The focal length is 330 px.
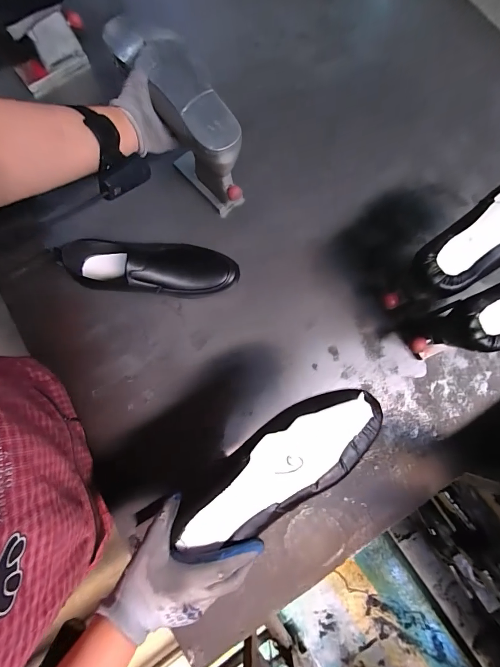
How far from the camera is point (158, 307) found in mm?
585

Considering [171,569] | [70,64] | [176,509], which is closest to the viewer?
[171,569]

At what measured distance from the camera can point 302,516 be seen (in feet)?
1.72

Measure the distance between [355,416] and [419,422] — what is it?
0.812 ft

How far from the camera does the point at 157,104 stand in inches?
19.21

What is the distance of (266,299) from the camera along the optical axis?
0.60m

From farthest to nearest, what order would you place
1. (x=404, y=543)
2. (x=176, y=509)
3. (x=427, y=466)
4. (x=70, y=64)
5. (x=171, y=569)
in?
(x=404, y=543)
(x=70, y=64)
(x=427, y=466)
(x=176, y=509)
(x=171, y=569)

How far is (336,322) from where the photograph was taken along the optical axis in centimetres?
58.8

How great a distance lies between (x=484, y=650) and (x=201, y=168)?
1549 mm

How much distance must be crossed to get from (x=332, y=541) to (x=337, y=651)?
0.95 meters

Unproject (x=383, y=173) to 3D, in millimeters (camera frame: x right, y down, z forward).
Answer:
(257, -308, 628)

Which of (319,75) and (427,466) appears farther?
(319,75)

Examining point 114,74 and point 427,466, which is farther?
point 114,74

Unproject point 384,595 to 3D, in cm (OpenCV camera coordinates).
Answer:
(46.9, 91.3, 113.8)

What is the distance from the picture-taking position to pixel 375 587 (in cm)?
114.3

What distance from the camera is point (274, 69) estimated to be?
0.74 metres

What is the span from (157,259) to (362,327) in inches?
14.78

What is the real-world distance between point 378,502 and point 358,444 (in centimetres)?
23.8

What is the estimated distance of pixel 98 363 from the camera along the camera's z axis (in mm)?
578

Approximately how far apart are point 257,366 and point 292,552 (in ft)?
0.97

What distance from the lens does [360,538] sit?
52.2cm

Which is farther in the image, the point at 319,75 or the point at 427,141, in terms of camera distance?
the point at 319,75

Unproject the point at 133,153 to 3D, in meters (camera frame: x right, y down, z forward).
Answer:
(-0.157, -0.244, 0.440)
